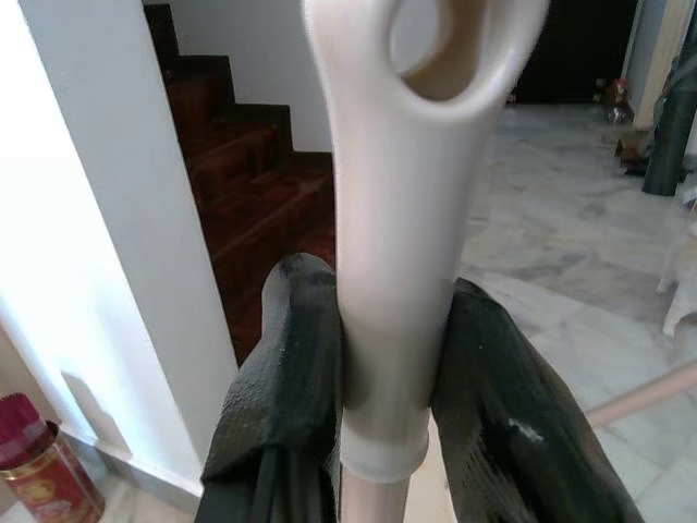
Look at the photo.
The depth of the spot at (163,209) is 61.7 cm.
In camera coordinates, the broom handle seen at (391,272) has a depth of 6.9 cm.
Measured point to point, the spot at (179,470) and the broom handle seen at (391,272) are 92.9 cm apart.
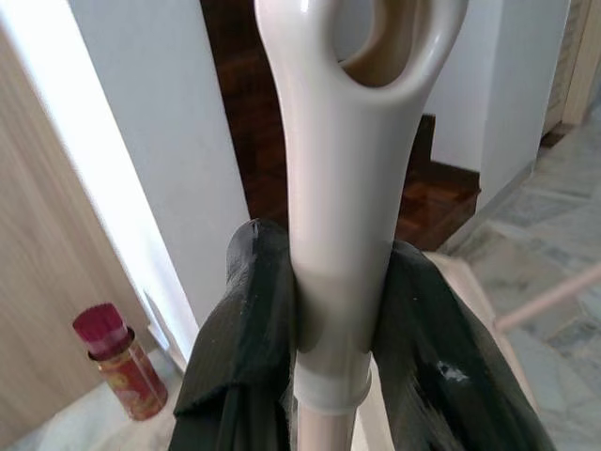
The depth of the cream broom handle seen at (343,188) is 6.4 cm.
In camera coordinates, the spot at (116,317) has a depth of 85.4 cm.
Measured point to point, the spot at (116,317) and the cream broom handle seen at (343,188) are 92.7 cm apart.
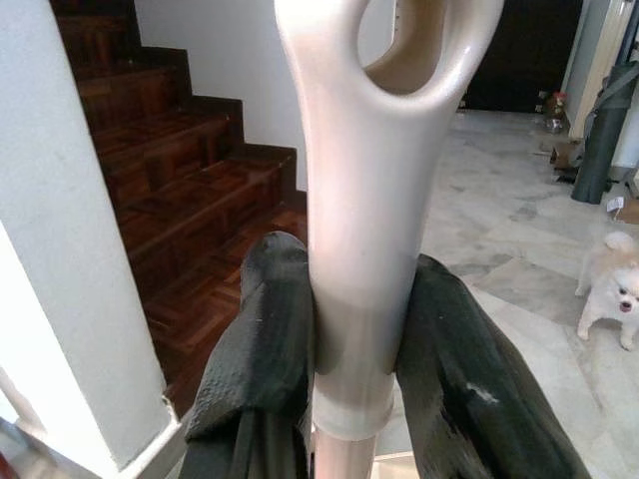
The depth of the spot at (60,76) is 52.1 cm.
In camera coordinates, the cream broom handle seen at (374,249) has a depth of 6.8 cm.
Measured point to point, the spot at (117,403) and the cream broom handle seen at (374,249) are 83.1 cm apart.
